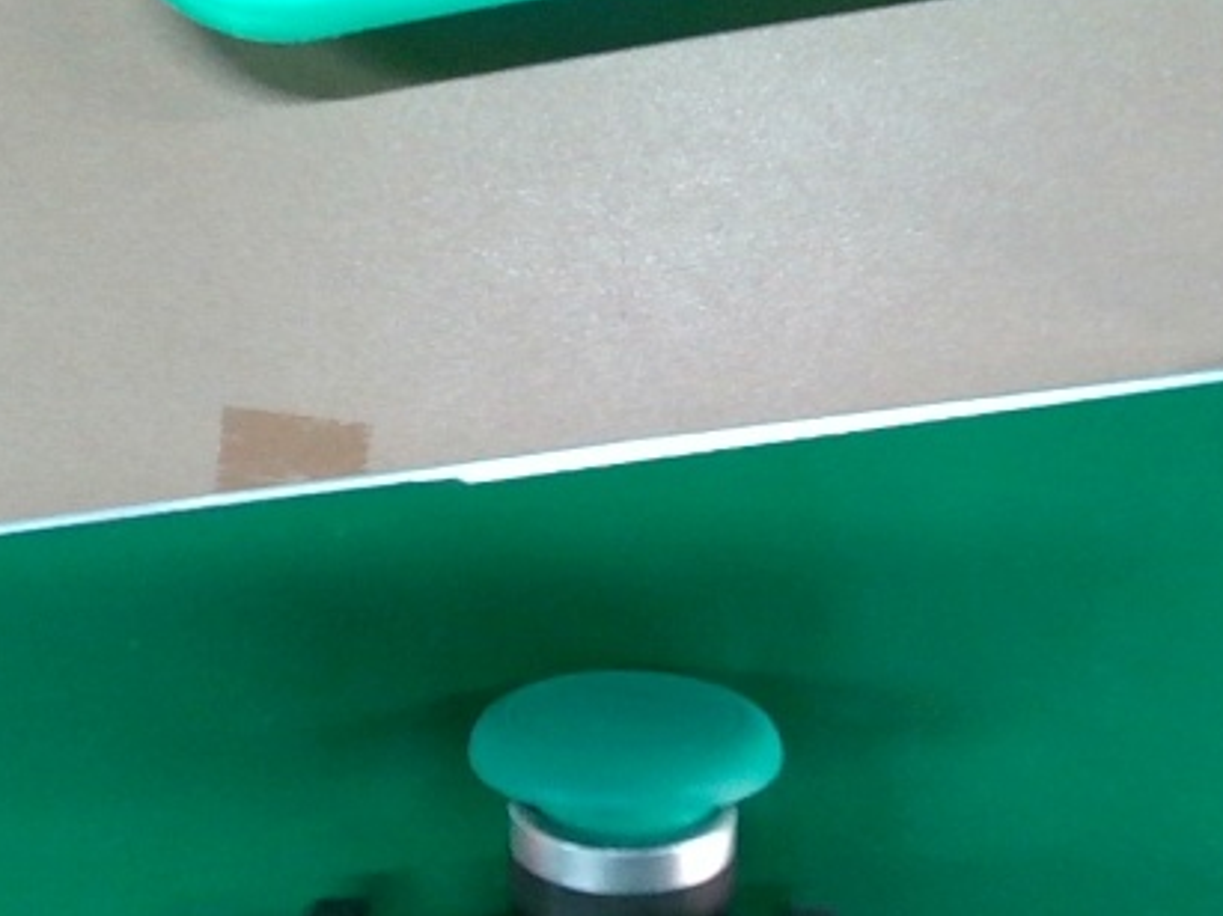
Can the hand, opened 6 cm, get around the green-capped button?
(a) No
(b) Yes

b

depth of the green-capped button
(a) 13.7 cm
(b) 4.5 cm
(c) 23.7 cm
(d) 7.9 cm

a

